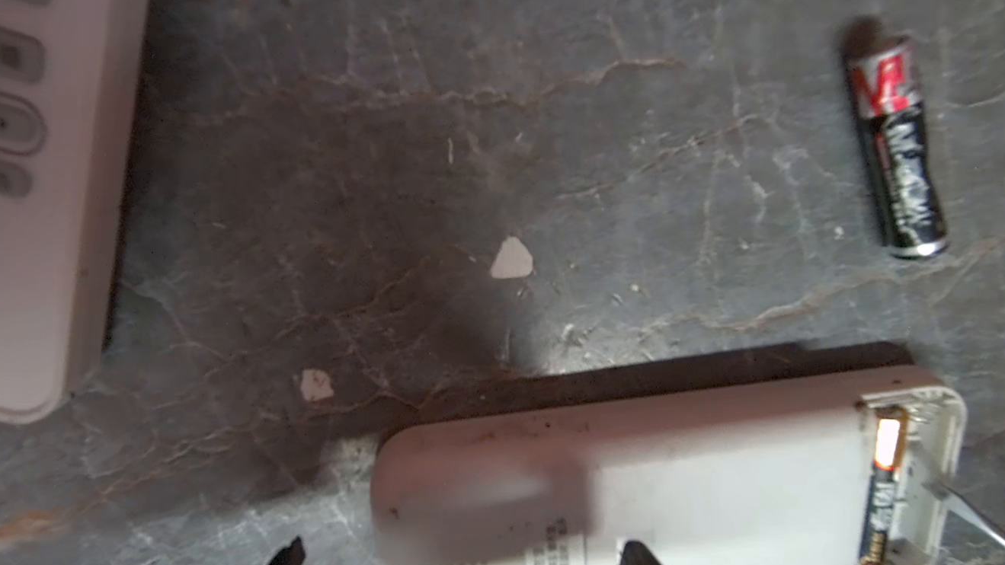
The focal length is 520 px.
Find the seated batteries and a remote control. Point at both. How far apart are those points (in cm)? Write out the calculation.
Seated batteries: at (883, 507), depth ~ 11.5 cm
Remote control: at (645, 524), depth ~ 10.7 cm
Gap in the image plane ~ 5.6 cm
Depth gap = 11.5 - 10.7 = 0.8 cm
Straight-line distance = sqrt(gap in the image plane**2 + depth gap**2) = sqrt(5.6**2 + 0.8**2) = 5.7 cm
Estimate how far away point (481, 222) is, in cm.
10.4
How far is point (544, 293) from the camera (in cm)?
10.9
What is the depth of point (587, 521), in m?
0.105
